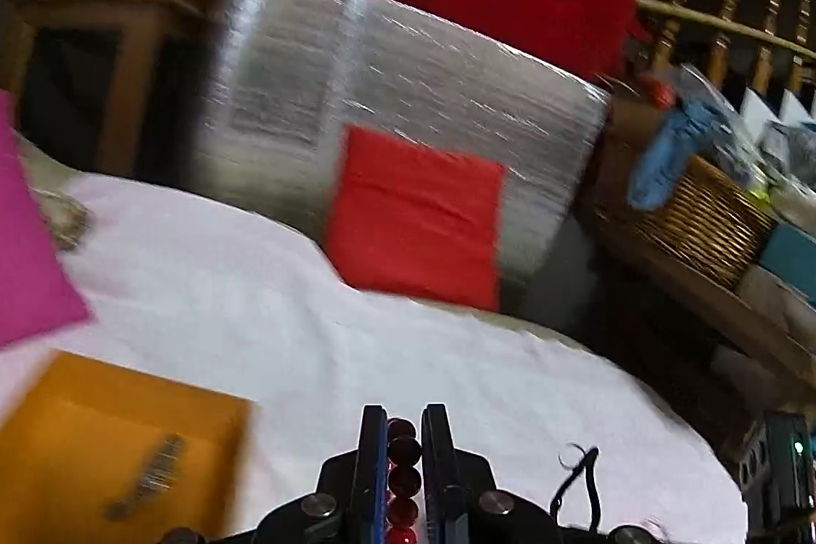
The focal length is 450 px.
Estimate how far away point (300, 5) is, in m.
0.834
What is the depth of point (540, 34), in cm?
91.1
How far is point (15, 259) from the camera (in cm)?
36.7
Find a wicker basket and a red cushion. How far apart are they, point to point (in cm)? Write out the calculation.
Wicker basket: pixel (709, 223), depth: about 72.1 cm
Red cushion: pixel (415, 212), depth: about 95.4 cm
Offset in the image plane: about 58.4 cm
Depth offset = 95.4 - 72.1 = 23.3 cm
Distance = sqrt(offset in the image plane^2 + depth offset^2) = sqrt(58.4^2 + 23.3^2) = 62.9 cm
